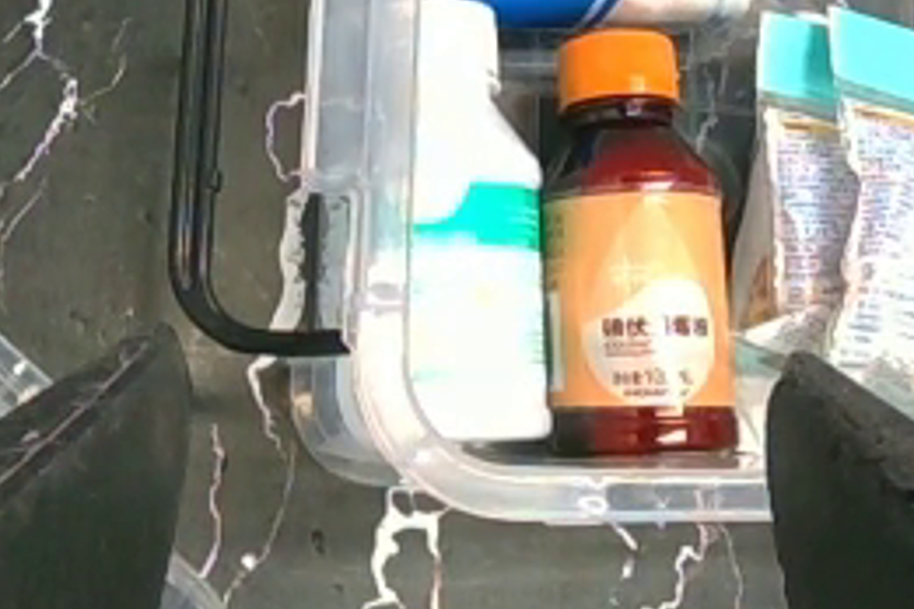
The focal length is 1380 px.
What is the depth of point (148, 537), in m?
0.14
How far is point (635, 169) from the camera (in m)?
0.31
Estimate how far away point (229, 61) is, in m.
0.34
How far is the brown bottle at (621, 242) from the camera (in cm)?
31.5
